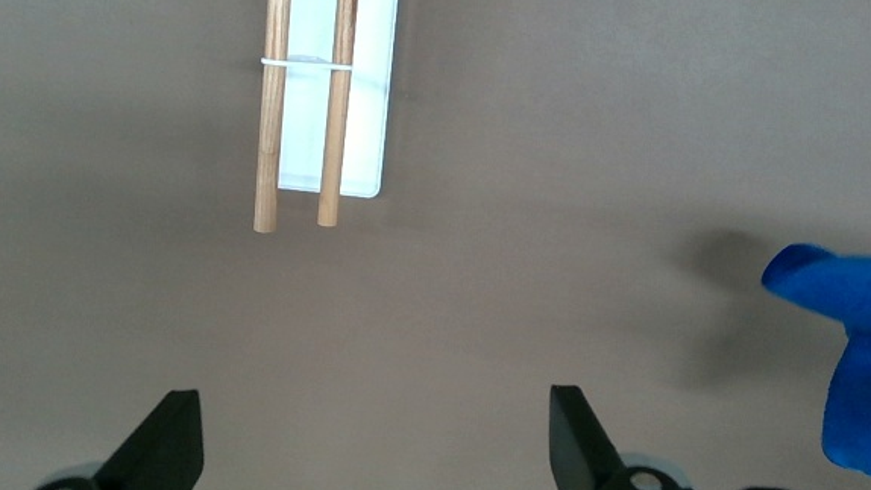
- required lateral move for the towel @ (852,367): right
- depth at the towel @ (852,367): 0.396 m
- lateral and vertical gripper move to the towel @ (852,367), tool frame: right 0.307 m and down 0.088 m
